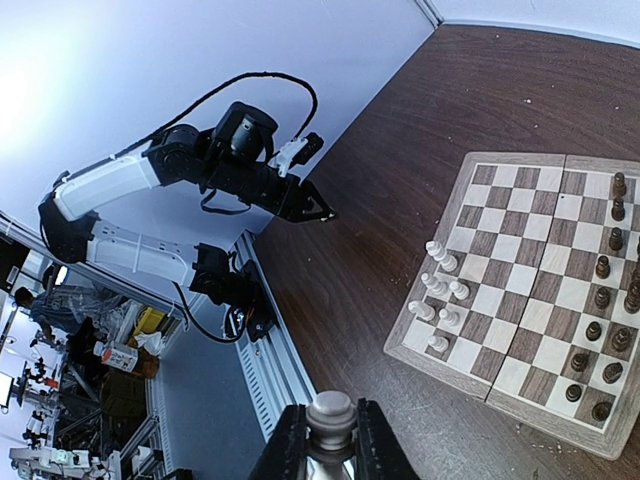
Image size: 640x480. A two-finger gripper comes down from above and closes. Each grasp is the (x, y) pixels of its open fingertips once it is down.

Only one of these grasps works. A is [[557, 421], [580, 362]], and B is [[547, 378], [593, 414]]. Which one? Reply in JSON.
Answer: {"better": "B", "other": "blocked"}

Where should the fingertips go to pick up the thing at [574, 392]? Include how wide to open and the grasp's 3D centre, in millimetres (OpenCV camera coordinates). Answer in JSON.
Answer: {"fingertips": [[558, 374], [588, 411]], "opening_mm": 46, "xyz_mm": [214, 133, 216]}

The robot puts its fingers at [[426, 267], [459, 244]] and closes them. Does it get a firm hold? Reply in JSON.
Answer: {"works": true}

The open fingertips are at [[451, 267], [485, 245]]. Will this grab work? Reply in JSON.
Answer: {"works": false, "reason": "misses"}

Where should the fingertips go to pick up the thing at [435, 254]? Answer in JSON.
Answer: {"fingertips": [[431, 262], [456, 250]]}

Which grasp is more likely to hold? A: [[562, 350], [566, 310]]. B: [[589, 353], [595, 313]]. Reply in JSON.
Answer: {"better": "B", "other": "misses"}

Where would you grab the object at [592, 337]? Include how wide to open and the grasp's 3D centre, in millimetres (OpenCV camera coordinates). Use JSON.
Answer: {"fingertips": [[591, 315], [594, 351]], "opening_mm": 33, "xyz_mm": [235, 84, 225]}

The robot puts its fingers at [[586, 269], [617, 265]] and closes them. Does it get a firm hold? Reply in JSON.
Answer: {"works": true}

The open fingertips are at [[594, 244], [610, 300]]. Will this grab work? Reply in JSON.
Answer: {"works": false, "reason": "blocked"}

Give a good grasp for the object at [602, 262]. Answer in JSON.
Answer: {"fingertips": [[585, 270], [619, 269]]}

